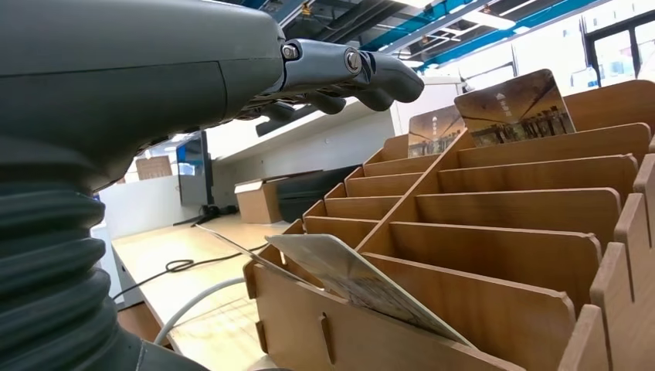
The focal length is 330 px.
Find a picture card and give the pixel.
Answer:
[363, 282]

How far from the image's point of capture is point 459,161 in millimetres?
210

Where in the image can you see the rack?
[494, 233]
